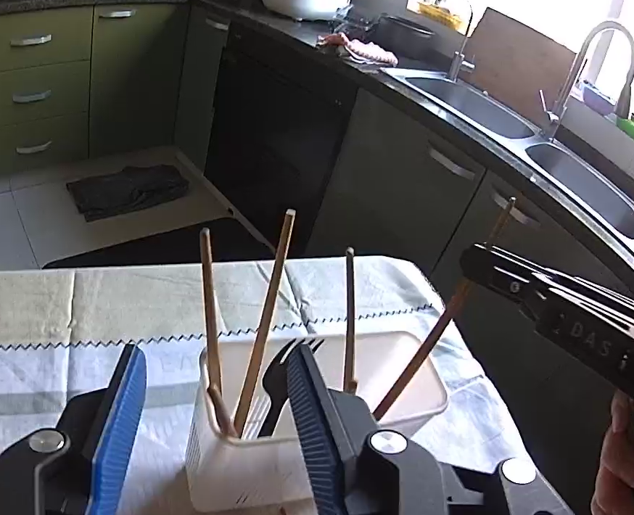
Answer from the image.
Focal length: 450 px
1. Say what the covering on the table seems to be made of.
It seems to be made of fabric.
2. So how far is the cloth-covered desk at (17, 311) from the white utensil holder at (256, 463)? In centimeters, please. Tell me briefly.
Looks like 30.4 centimeters.
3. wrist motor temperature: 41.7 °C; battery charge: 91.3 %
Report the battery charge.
The battery charge is 91.3 %.
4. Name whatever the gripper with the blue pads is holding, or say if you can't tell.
Nothing clearly held
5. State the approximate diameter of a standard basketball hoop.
About 46 cm (18 inches)
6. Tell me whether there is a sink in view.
Yes, there is a sink in the counter.
